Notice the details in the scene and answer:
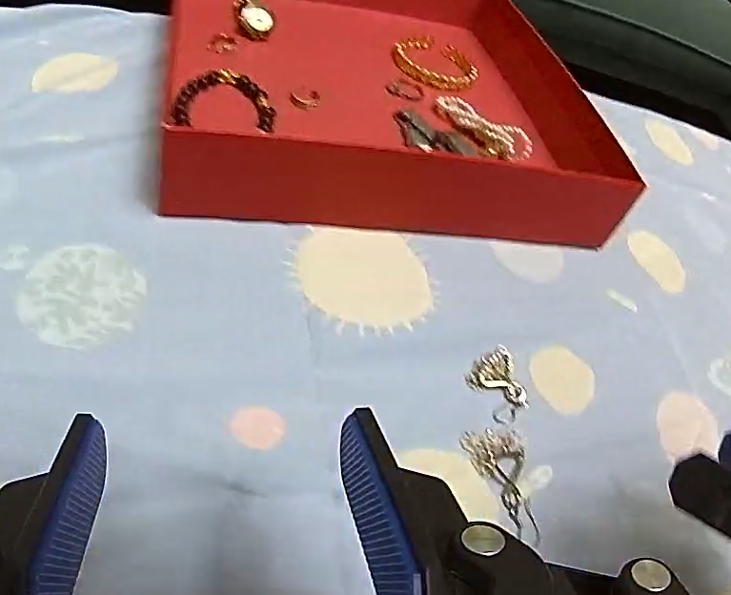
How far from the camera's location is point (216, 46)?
0.337m

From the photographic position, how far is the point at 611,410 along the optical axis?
25.2 cm

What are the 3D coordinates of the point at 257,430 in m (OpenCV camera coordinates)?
(-0.036, 0.046, 0.199)

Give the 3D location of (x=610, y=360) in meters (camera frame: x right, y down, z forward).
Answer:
(0.121, 0.030, 0.270)

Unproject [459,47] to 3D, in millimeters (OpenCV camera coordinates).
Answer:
(80, -188, 424)

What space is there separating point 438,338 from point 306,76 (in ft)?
0.617

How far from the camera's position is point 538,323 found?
27.0 centimetres

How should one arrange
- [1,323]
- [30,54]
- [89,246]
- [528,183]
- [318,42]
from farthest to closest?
[318,42], [30,54], [528,183], [89,246], [1,323]

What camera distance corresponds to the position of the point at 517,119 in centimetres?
37.7

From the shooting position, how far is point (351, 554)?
0.600 feet

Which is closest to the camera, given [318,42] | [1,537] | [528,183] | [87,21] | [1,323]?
[1,537]

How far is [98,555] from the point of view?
0.156 meters

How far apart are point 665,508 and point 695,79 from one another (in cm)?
111.5

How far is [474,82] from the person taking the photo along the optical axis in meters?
0.393

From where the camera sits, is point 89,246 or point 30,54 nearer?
point 89,246

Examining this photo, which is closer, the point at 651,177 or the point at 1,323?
the point at 1,323

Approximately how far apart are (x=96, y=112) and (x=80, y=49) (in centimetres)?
7.0

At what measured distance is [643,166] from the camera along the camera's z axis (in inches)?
15.71

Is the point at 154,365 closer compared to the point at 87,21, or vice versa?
the point at 154,365

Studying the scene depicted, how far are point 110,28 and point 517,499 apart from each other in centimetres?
34.9

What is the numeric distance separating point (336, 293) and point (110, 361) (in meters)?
0.096

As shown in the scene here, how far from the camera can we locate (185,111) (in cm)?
28.4

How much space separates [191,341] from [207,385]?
0.019m
